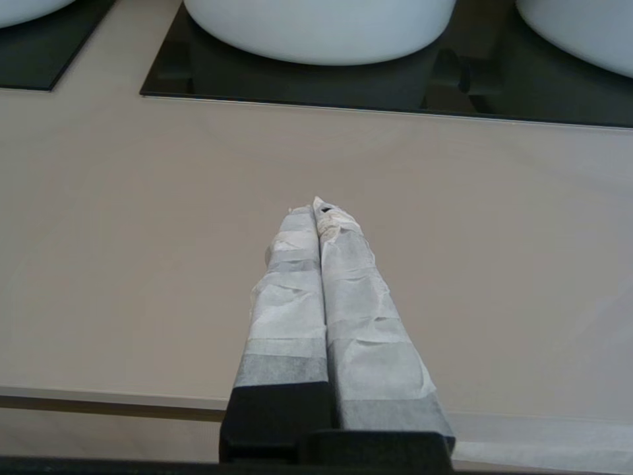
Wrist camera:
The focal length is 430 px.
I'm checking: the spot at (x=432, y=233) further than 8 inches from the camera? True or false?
True.
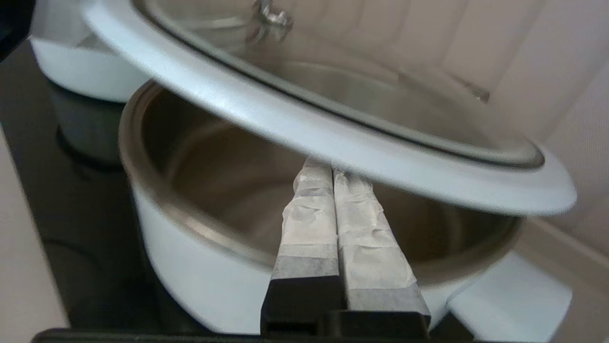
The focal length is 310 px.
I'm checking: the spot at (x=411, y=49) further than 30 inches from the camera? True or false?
False.
